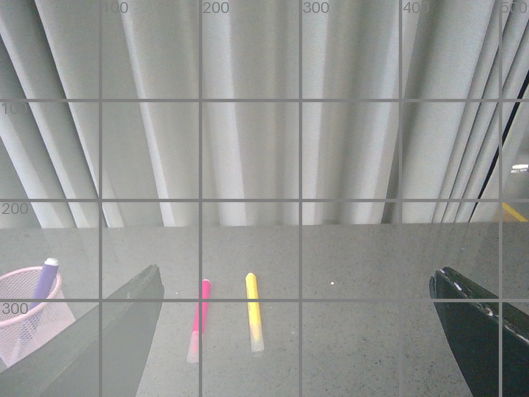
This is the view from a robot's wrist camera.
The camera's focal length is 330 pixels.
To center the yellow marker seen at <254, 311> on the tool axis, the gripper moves 2 centimeters left and 29 centimeters down.
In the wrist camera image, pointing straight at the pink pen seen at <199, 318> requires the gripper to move down.
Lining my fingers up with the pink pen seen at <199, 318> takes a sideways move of 10 centimeters left.
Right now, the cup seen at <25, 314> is 35 centimeters from the gripper tips.
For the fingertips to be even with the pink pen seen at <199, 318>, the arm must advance 23 centimeters.
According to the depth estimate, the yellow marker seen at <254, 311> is 46 centimeters from the camera.
